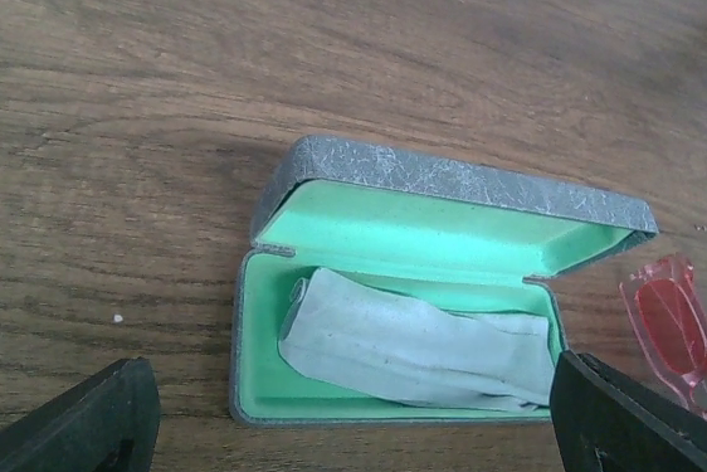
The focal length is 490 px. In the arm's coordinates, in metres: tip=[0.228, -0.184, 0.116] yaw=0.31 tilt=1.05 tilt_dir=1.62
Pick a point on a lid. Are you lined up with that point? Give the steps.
Lid: at (342, 198)
Where the gripper would land if it went straight down: (236, 445)
Offset right in the image ≈ 0.021 m
Offset up in the image ≈ 0.082 m
Image right, in the arm's axes = (cos(yaw), sin(yaw)) = (cos(0.31), sin(0.31)) = (0.952, 0.305)
Image up, in the arm's axes = (-sin(yaw), cos(yaw)) = (-0.305, 0.952)
Move = offset right × image right + offset up × image up = 0.021 × (0.952, 0.305) + 0.082 × (-0.305, 0.952) = (-0.005, 0.084) m
Target = tip + move = (0.228, -0.184) + (-0.005, 0.084) = (0.223, -0.100) m
Distance to move = √((-0.005)² + 0.084²) = 0.084 m
Lined up (within 0.02 m)? 0.084 ≥ 0.02, so no
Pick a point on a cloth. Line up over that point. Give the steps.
Cloth: at (390, 346)
Where the gripper would land if it went straight down: (236, 445)
Offset right in the image ≈ 0.060 m
Offset up in the image ≈ 0.040 m
Image right, in the arm's axes = (cos(yaw), sin(yaw)) = (cos(0.31), sin(0.31)) = (0.952, 0.305)
Image up, in the arm's axes = (-sin(yaw), cos(yaw)) = (-0.305, 0.952)
Move = offset right × image right + offset up × image up = 0.060 × (0.952, 0.305) + 0.040 × (-0.305, 0.952) = (0.045, 0.056) m
Target = tip + move = (0.228, -0.184) + (0.045, 0.056) = (0.273, -0.128) m
Distance to move = √(0.045² + 0.056²) = 0.072 m
Already lined up (within 0.02 m)? 0.072 ≥ 0.02, so no
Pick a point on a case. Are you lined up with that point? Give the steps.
Case: at (461, 236)
Where the gripper would land if it went straight down: (236, 445)
Offset right in the image ≈ 0.088 m
Offset up in the image ≈ 0.089 m
Image right, in the arm's axes = (cos(yaw), sin(yaw)) = (cos(0.31), sin(0.31)) = (0.952, 0.305)
Image up, in the arm's axes = (-sin(yaw), cos(yaw)) = (-0.305, 0.952)
Move = offset right × image right + offset up × image up = 0.088 × (0.952, 0.305) + 0.089 × (-0.305, 0.952) = (0.057, 0.112) m
Target = tip + move = (0.228, -0.184) + (0.057, 0.112) = (0.285, -0.072) m
Distance to move = √(0.057² + 0.112²) = 0.126 m
Lined up (within 0.02 m)? 0.126 ≥ 0.02, so no
